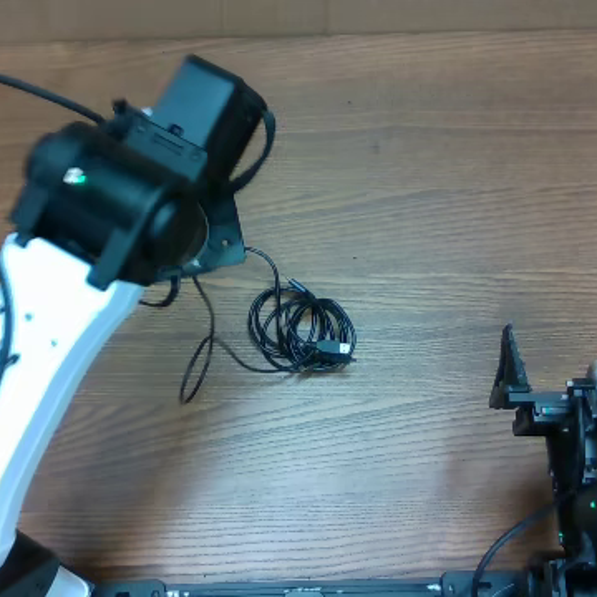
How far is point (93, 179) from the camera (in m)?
0.373
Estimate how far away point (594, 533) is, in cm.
62.1
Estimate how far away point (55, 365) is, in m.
0.379
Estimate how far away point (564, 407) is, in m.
0.685
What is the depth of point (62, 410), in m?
0.414
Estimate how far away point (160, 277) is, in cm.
55.5
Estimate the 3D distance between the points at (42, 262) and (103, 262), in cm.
3.3
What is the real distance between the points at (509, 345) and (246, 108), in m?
0.407
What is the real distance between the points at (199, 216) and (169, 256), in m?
0.030
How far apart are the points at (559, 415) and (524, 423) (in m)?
0.031
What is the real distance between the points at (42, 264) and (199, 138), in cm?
11.7
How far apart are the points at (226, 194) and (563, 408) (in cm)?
37.0
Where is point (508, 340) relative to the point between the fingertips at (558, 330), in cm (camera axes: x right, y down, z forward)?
-5.3, 0.9, -1.3
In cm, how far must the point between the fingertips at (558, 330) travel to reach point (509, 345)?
5.8
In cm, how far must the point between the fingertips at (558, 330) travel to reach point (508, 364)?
7.5
